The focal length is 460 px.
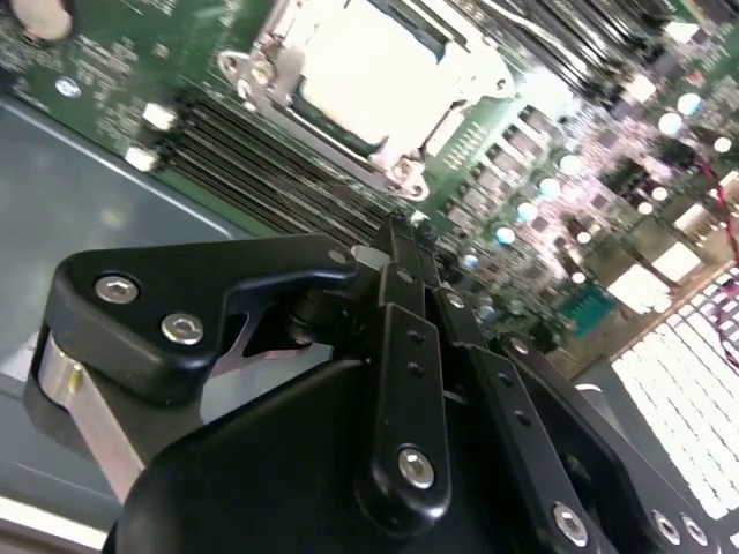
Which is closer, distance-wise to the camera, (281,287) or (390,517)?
(390,517)

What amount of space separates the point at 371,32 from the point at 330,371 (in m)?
0.138

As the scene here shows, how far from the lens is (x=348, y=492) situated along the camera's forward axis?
6.3 cm

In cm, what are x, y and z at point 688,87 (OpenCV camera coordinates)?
(13.0, -7.6, 18.4)

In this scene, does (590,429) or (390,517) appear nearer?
(390,517)

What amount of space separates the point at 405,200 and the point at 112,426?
6.49 inches

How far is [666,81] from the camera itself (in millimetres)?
183

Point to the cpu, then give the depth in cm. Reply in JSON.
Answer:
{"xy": [363, 64], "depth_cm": 17.5}

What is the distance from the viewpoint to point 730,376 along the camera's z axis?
16.6 centimetres

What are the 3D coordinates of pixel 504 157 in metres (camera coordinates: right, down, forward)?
(0.058, -0.050, 0.194)

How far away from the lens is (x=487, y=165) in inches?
7.96

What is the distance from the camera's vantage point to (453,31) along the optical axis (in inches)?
6.84

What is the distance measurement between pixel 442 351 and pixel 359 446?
4.3cm

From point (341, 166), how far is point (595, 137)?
11.0 cm

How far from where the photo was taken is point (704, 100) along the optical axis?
0.187m

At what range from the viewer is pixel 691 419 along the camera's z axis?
171mm

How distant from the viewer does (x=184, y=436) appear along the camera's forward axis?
0.062 metres

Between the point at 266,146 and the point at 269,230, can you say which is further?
the point at 269,230
